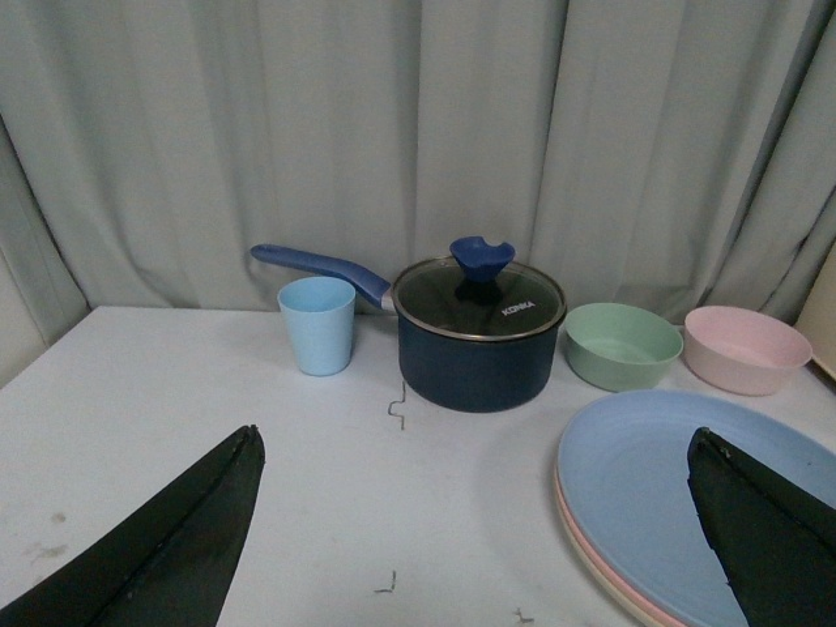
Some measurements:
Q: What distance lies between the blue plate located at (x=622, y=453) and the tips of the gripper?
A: 0.388 m
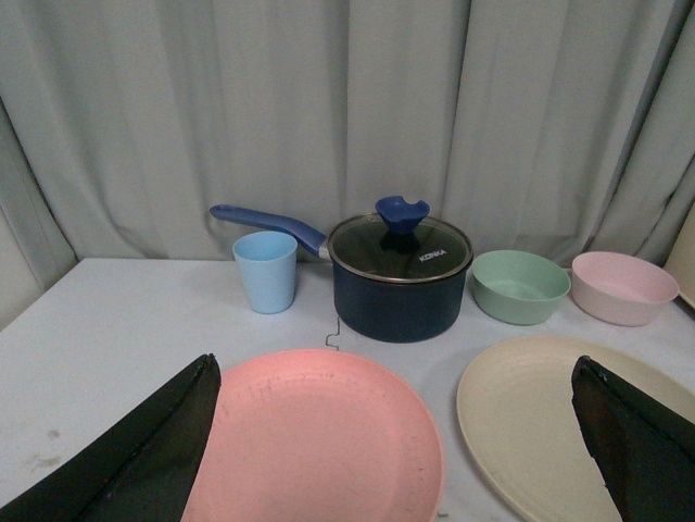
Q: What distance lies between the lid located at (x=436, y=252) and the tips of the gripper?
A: 0.397 m
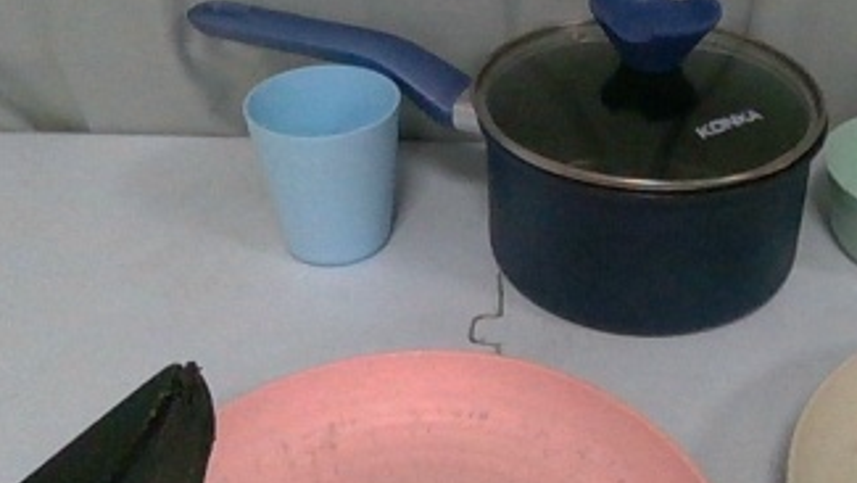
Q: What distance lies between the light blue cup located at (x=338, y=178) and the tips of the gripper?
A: 0.421 m
